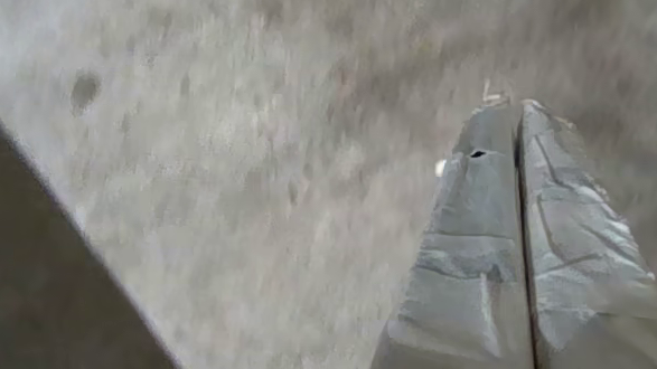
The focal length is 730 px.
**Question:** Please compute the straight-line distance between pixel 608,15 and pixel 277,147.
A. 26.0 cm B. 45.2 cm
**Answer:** A

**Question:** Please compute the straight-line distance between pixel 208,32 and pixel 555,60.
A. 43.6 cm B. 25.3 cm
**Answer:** B

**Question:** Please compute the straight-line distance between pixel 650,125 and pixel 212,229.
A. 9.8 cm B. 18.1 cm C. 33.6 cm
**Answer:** C

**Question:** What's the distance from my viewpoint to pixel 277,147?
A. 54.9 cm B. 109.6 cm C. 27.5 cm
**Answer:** A

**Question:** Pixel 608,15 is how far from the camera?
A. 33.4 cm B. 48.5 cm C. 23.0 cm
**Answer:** B

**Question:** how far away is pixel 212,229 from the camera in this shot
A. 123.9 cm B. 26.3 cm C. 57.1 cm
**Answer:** C

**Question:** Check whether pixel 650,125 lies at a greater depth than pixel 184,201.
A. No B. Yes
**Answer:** A

